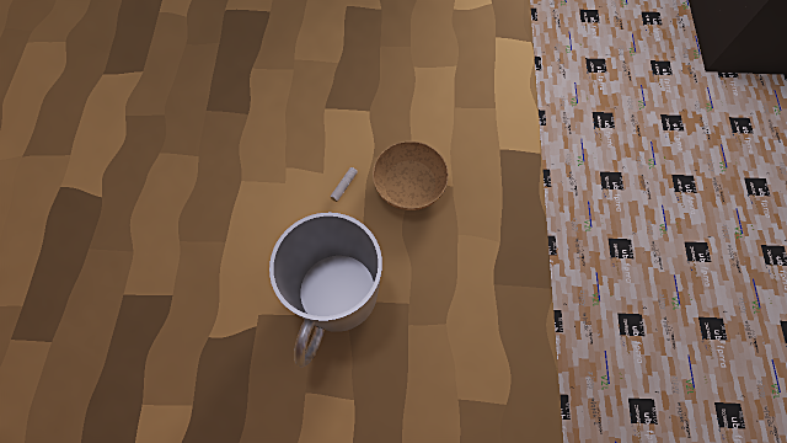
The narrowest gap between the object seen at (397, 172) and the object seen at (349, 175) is 27 mm.
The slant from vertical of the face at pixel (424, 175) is 89°.
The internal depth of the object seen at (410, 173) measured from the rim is 23 mm.
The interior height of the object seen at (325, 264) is 95 mm.
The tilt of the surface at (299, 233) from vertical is 4°.
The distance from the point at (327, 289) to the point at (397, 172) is 159 mm.
